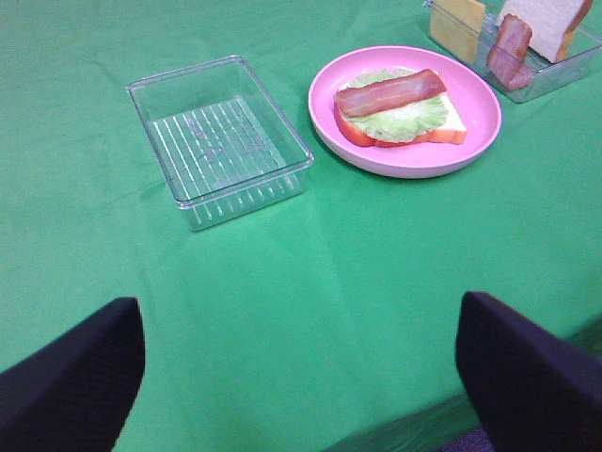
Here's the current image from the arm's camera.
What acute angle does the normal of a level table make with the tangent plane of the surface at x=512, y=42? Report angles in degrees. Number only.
11

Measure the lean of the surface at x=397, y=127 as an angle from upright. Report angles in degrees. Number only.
86

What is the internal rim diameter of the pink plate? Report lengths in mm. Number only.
198

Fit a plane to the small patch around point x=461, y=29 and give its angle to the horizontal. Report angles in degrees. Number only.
83

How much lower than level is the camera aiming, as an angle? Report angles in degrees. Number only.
54

